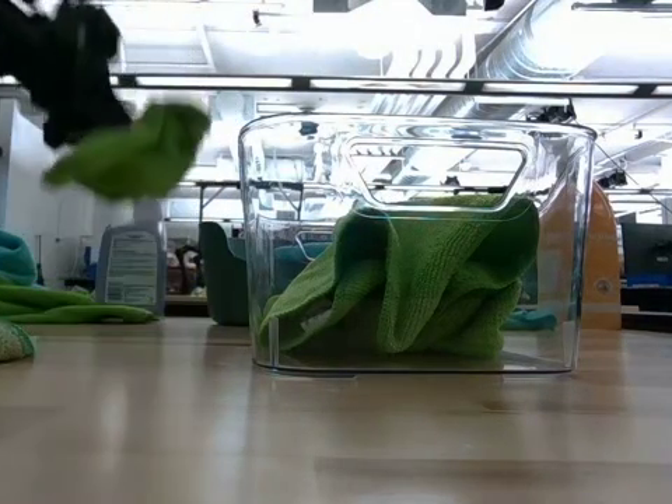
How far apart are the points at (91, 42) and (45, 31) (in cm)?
11.4
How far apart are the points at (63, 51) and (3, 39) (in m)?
0.057
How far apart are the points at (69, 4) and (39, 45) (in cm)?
3.9
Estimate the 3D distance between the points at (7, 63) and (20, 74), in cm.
1.3
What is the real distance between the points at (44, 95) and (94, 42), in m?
0.074
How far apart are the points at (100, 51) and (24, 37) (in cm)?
8.2
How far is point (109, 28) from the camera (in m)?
0.445
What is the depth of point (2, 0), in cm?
40.4
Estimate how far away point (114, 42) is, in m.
0.475
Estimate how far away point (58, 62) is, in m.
0.368
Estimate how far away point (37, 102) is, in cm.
43.7
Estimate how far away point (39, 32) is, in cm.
34.6
